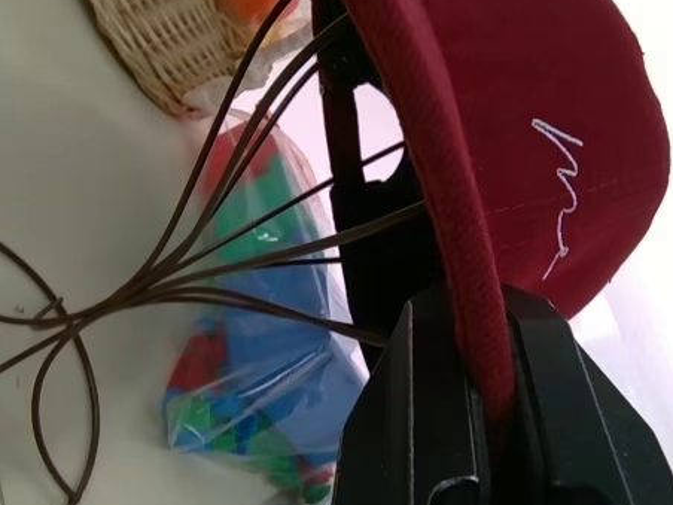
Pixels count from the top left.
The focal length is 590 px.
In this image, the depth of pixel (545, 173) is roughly twelve centimetres.
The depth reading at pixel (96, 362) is thirty-two centimetres.
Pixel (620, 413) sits six centimetres from the camera.
